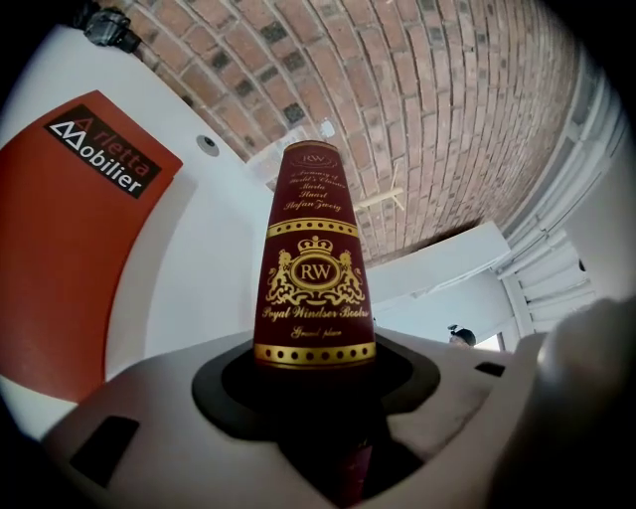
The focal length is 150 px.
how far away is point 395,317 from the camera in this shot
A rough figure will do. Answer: Approximately 182 cm.
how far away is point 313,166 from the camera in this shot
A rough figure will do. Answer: Approximately 10 cm.
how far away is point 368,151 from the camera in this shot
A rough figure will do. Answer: Approximately 38 cm.
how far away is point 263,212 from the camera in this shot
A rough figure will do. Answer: Approximately 35 cm.
